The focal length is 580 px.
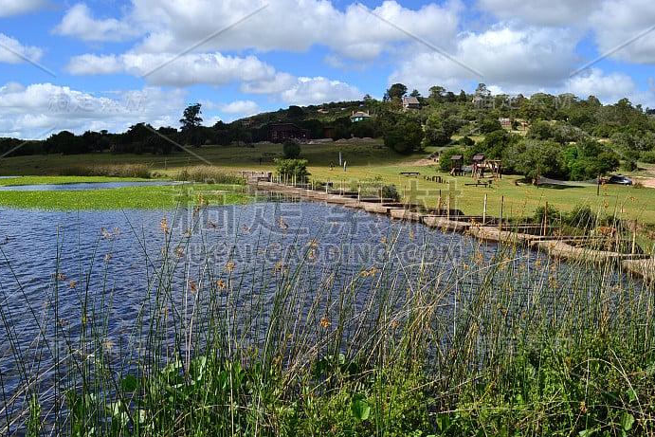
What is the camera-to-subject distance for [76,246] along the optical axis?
36.2ft

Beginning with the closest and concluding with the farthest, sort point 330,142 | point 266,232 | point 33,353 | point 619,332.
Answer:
point 619,332
point 33,353
point 266,232
point 330,142

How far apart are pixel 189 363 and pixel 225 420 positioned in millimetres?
551

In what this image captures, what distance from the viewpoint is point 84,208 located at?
18.0 m

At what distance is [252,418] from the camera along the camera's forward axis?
10.2 ft

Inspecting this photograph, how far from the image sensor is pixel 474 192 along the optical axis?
2246 centimetres

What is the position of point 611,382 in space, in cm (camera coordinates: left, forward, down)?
(-176, 360, 101)

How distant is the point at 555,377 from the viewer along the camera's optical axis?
3499 mm

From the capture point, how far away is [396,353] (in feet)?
13.7

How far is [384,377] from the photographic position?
3.61 meters

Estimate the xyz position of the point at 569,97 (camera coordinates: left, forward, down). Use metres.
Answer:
(-26.41, 63.73, -13.26)

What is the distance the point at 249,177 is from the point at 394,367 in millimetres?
26827

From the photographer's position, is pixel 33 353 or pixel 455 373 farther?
pixel 33 353

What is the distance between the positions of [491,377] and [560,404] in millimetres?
783

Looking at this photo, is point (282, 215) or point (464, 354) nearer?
point (464, 354)

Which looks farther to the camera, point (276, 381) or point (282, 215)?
point (282, 215)

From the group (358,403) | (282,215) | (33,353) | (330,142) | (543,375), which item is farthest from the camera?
(330,142)

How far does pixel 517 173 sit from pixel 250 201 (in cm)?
1619

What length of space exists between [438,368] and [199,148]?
5072 centimetres

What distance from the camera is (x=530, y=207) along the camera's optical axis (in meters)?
16.8

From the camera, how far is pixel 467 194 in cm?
2166

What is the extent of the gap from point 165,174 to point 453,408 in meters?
32.5

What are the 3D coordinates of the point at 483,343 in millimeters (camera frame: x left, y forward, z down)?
(-1178, 4365, 943)
